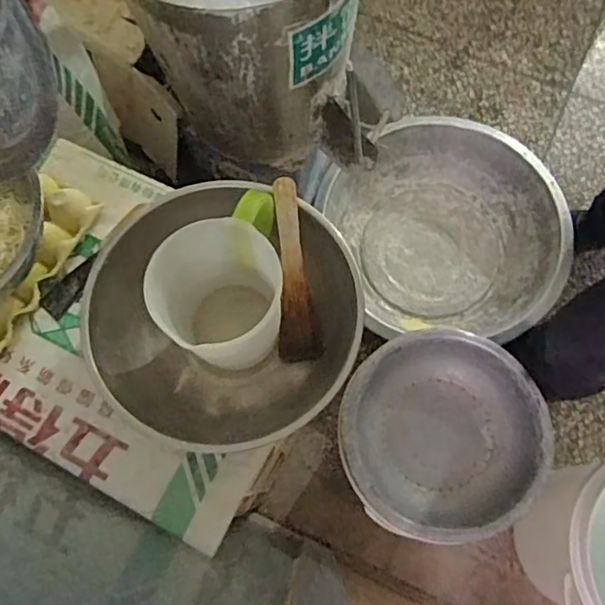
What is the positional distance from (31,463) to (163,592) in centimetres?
22.2

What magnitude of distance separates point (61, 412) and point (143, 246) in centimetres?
21.2

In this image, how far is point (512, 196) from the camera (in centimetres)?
128.4

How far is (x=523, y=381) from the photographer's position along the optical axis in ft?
2.773

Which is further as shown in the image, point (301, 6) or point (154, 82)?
point (154, 82)

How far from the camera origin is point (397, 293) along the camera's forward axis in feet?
4.177

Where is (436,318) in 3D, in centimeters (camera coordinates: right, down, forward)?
(29.5, 3.5, 125.0)

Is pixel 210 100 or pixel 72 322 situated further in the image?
pixel 210 100

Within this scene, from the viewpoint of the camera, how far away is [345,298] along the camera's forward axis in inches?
25.87

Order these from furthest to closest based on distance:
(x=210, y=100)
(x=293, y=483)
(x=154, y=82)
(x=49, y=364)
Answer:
(x=293, y=483), (x=154, y=82), (x=210, y=100), (x=49, y=364)

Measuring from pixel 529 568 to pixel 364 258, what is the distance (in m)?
0.696

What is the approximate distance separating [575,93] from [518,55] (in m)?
0.177

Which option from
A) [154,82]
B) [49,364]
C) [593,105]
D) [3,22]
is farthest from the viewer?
[593,105]

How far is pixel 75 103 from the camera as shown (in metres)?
0.971

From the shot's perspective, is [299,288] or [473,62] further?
[473,62]

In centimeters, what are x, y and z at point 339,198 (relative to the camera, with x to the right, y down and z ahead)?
(8.2, -23.3, 127.3)

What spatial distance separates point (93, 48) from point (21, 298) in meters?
0.548

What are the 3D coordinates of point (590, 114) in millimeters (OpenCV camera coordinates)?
(712, -465, 1399)

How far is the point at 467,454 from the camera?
895 mm

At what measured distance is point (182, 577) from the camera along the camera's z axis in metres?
0.549

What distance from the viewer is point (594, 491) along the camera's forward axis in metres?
0.792

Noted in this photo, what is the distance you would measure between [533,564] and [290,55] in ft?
3.196

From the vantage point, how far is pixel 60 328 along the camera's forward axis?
2.256 feet
